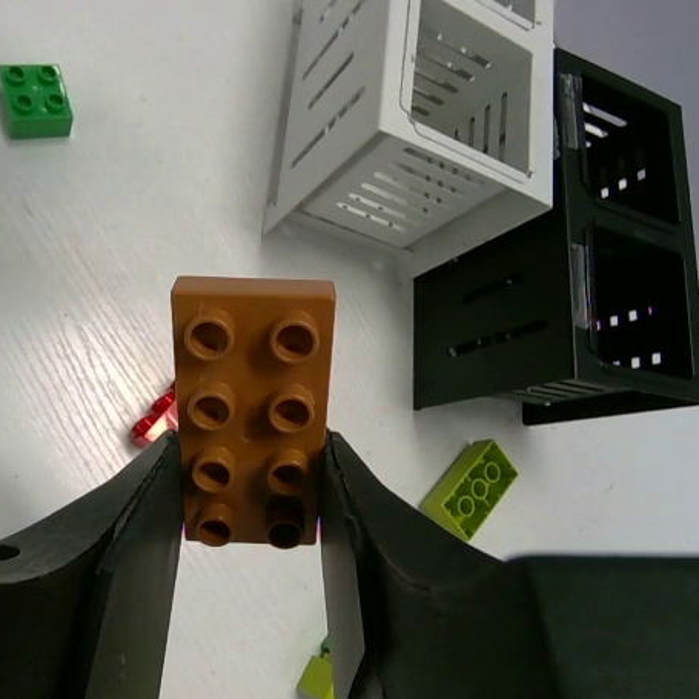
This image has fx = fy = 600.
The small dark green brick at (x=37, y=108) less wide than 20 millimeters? No.
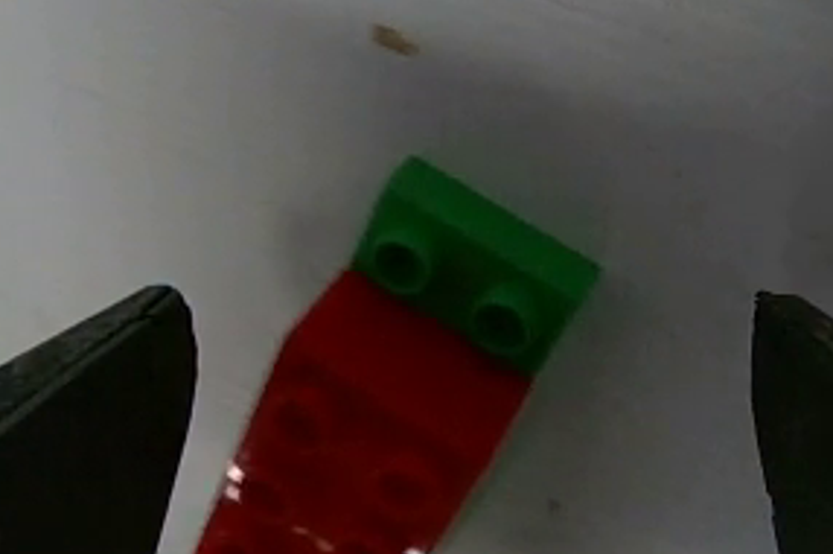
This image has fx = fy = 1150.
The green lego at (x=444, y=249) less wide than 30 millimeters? Yes.
